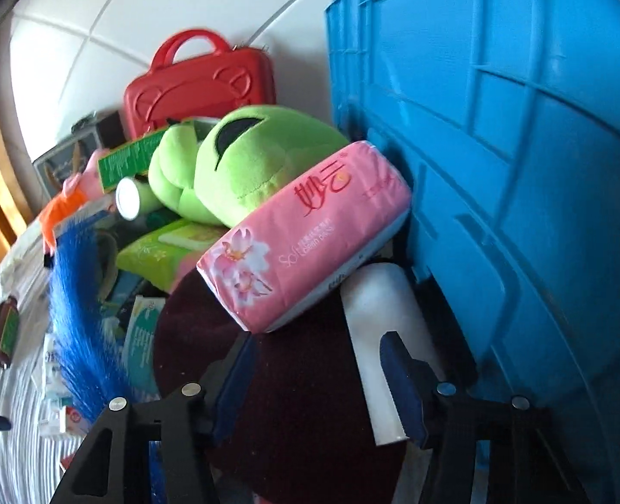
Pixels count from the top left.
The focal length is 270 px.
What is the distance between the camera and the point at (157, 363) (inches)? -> I'd estimate 5.5 inches.
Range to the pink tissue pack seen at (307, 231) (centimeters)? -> The pink tissue pack seen at (307, 231) sits about 13.1 centimeters away.
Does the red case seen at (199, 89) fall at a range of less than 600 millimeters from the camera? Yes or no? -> Yes
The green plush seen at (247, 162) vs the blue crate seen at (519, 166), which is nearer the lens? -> Pretty sure it's the blue crate.
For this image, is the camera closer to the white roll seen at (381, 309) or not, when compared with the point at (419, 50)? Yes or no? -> No
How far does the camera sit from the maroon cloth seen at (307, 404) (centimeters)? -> Estimated at 12.6 centimeters.
